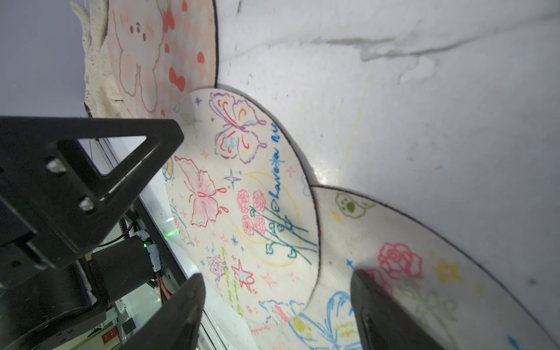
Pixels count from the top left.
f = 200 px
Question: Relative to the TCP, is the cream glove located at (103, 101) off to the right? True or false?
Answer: false

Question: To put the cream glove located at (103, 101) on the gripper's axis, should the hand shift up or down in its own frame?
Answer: up

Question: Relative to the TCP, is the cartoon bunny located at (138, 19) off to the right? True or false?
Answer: false

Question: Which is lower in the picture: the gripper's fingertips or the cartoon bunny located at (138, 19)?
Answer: the gripper's fingertips

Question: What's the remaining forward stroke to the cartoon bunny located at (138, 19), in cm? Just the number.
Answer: 14.4

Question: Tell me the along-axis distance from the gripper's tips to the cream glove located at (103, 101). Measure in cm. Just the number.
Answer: 20.2

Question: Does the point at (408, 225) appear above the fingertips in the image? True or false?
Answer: true

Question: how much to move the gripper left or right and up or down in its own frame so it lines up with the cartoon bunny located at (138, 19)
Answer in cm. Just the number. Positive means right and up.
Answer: (-12.2, 12.2)

